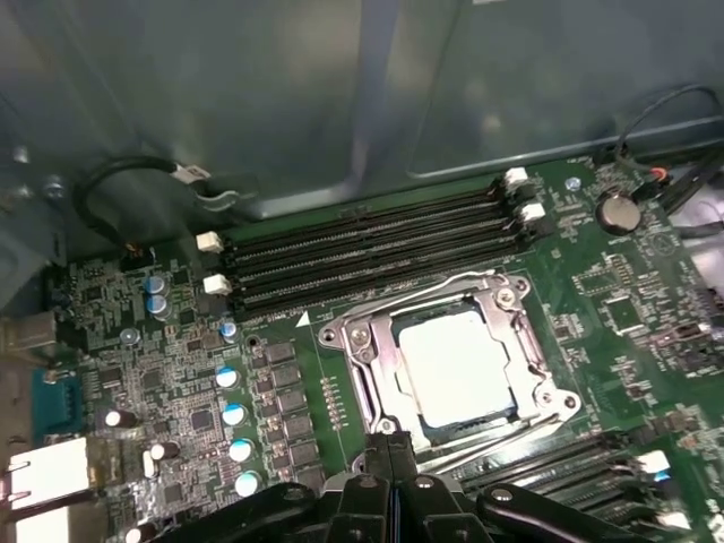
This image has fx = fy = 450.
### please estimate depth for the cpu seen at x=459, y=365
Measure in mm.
188 mm

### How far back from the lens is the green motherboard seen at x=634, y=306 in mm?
215 mm

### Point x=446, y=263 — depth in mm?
212 mm

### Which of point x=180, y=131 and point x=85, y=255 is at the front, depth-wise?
point x=180, y=131

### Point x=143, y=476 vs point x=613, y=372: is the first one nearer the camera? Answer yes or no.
yes

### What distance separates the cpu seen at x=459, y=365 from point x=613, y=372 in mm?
74 mm

